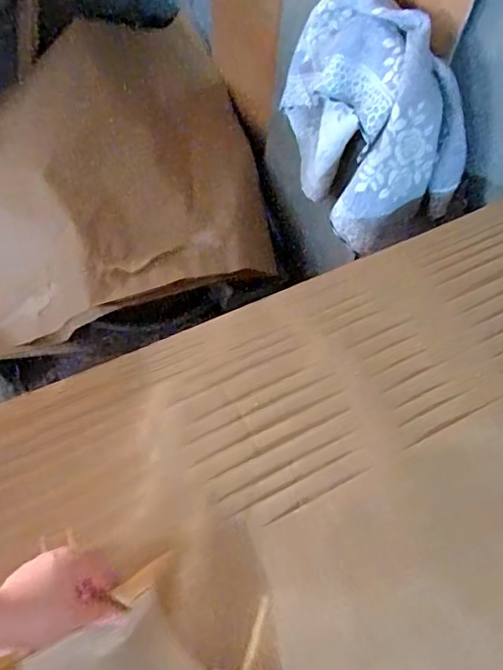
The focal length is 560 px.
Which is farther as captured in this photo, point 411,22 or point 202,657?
point 411,22

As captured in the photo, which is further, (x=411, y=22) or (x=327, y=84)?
(x=327, y=84)

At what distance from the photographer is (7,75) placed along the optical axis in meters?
1.31

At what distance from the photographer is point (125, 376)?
1.934ft

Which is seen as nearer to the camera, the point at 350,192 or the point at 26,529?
the point at 26,529

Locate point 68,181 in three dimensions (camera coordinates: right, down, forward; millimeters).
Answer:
(-410, -347, 1270)

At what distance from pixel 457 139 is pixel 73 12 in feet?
3.25

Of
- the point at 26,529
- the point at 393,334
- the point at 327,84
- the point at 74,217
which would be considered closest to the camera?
the point at 26,529

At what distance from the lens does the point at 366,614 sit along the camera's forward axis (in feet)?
1.63

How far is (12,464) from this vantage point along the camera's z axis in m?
0.56

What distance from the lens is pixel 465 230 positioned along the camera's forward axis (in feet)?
2.13

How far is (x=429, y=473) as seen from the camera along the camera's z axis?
1.762ft

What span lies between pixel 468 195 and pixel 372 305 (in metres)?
0.22

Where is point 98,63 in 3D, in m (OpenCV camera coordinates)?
(-0.351, -0.623, 1.291)

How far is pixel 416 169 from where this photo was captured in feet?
2.21

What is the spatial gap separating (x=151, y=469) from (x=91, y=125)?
38.46 inches

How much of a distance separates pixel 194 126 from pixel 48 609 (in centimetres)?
112.2

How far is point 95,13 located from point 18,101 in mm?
268

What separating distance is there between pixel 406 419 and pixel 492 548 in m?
0.14

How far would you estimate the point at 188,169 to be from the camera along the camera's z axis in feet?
4.13

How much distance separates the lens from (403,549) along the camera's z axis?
514mm

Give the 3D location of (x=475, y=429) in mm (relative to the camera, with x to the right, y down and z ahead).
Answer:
(221, 93, 547)

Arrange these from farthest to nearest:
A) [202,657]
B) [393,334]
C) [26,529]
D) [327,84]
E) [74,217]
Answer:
[74,217]
[327,84]
[393,334]
[26,529]
[202,657]
